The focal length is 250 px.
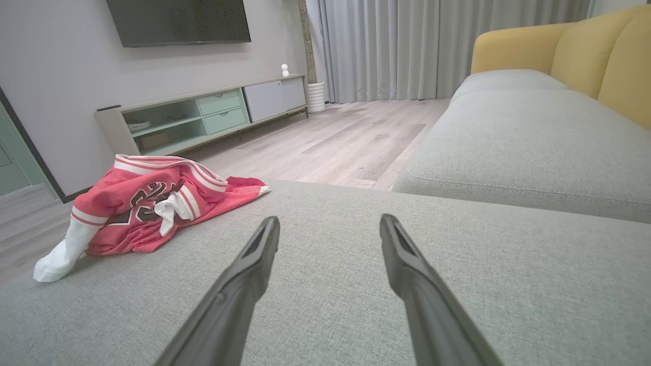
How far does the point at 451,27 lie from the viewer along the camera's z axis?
2.832m

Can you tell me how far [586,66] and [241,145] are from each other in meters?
2.403

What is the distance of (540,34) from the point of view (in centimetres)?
186.9

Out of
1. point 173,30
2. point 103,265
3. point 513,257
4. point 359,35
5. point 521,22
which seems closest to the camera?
point 513,257

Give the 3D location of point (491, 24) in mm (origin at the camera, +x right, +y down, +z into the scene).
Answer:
(1800, -1962, 2644)

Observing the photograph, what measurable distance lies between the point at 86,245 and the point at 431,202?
46.9 cm

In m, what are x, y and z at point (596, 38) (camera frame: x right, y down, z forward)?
(1.270, -0.779, 1.084)

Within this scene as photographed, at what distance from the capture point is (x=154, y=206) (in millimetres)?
340

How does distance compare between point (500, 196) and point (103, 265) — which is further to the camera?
point (500, 196)

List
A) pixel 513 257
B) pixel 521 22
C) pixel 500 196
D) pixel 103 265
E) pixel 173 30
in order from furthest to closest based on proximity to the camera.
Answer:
pixel 521 22 > pixel 173 30 > pixel 500 196 > pixel 103 265 > pixel 513 257

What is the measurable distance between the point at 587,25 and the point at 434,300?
2081mm

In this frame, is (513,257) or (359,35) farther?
(359,35)

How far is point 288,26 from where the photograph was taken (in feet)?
9.792

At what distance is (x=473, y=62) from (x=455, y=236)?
2.721m

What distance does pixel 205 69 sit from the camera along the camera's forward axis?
2.267 m

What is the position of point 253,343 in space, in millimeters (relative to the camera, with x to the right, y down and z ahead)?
(-57, 110, 195)

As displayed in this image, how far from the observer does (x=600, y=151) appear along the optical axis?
45.8cm

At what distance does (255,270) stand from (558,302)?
23.3cm

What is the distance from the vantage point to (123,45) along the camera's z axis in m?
1.684

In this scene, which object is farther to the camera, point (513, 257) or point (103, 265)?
point (103, 265)

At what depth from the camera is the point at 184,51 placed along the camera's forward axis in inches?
82.30

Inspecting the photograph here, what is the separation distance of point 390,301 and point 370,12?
155.67 inches

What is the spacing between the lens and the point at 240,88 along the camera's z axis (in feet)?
7.217
